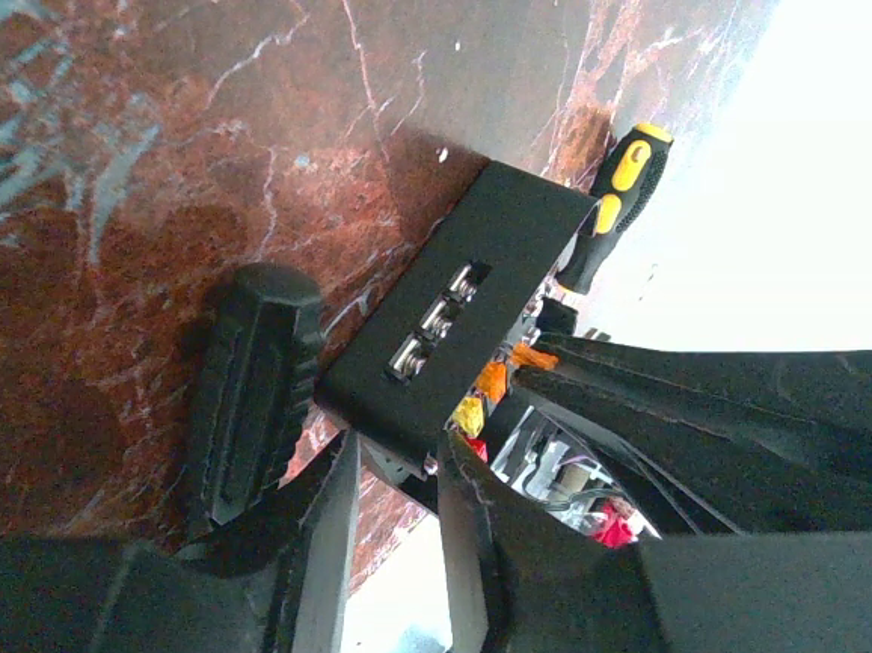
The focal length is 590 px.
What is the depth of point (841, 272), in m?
0.62
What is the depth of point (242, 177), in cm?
9.2
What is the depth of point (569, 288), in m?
0.29
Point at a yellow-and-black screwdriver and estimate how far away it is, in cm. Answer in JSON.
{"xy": [631, 172], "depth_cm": 26.1}
